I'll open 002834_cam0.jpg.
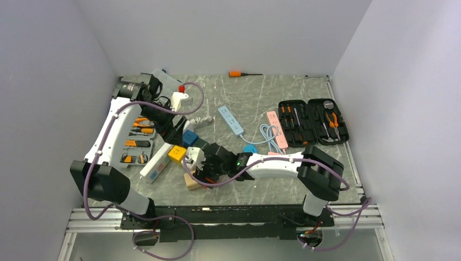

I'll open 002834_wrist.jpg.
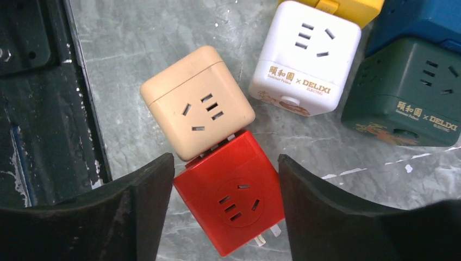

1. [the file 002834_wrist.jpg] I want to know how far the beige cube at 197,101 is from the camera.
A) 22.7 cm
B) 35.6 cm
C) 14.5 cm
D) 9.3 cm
C
